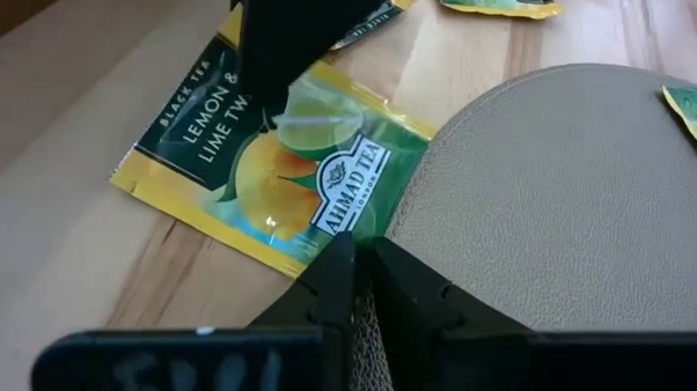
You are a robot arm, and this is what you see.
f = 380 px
[request] Q: in the gripper's own frame, how should the end effector translate to align with the yellow-green tea sachet at column 280, row 160 in centimeters?
[reply] 2.3 centimeters to the left, 2.7 centimeters up
